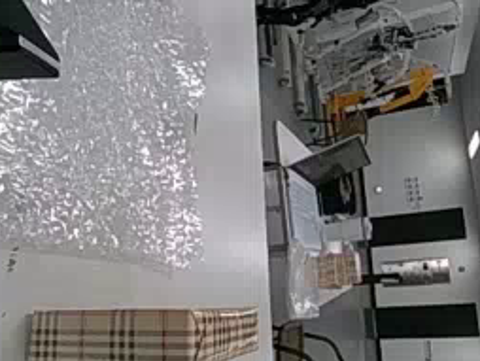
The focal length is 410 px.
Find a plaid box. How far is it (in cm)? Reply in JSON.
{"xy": [114, 341], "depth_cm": 21.4}
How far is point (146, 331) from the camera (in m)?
0.21
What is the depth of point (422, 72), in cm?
595.6
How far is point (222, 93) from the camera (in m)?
0.58
